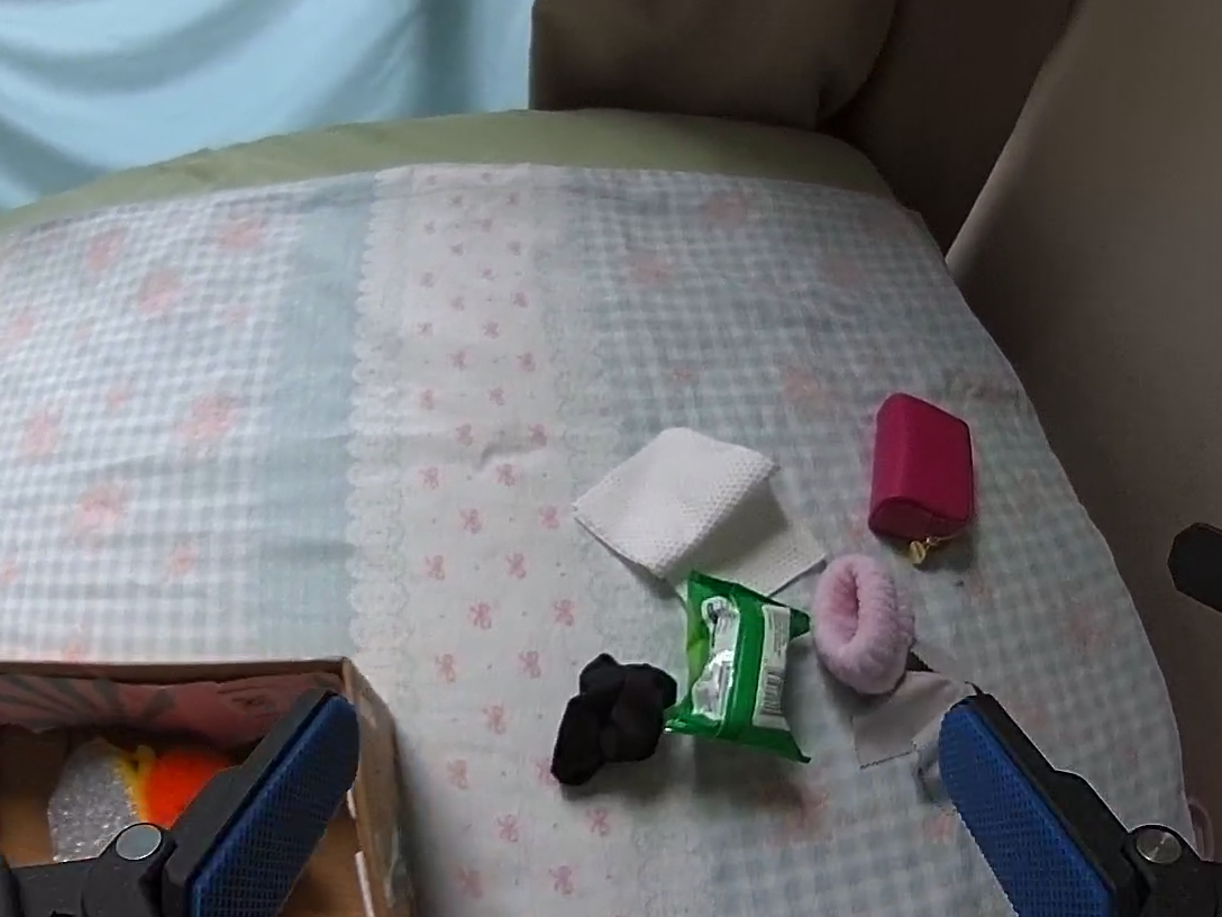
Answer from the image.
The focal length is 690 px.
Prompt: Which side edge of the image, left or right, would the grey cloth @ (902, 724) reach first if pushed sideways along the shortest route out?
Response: right

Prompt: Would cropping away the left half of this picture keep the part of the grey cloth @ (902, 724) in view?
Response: yes

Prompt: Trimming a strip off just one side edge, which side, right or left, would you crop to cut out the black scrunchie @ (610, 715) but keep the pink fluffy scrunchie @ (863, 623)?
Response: left

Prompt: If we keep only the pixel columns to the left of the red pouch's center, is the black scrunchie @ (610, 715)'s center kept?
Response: yes

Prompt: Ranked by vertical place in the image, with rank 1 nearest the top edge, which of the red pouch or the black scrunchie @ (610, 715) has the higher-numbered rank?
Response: the black scrunchie

